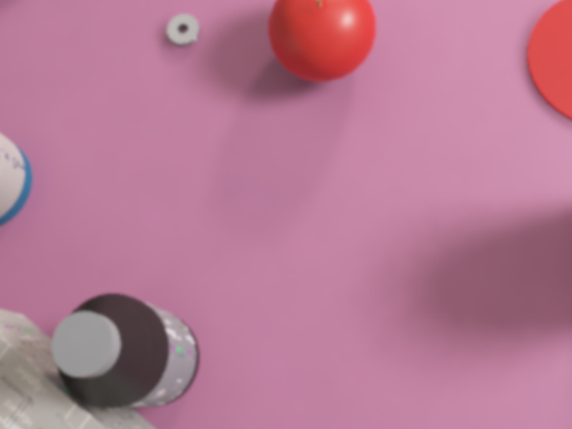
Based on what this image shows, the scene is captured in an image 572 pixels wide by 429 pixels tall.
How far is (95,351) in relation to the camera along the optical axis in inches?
15.48

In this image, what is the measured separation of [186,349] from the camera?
492mm

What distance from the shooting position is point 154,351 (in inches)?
16.92

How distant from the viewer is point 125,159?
566 millimetres

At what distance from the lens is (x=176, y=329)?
479 mm

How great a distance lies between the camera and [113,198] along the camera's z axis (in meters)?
0.561

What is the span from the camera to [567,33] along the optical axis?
55.2cm

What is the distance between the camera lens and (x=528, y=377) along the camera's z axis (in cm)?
51.4

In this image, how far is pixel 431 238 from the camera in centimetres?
53.6
